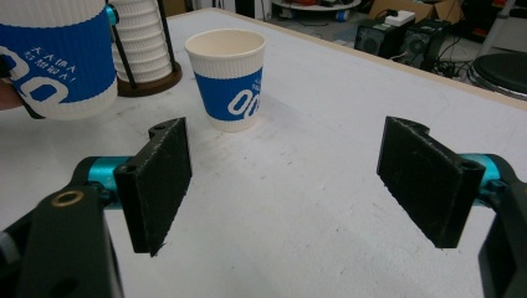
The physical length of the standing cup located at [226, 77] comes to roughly 11 centimeters.
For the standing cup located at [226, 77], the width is 7 centimeters.
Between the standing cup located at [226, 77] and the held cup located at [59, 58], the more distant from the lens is the standing cup.
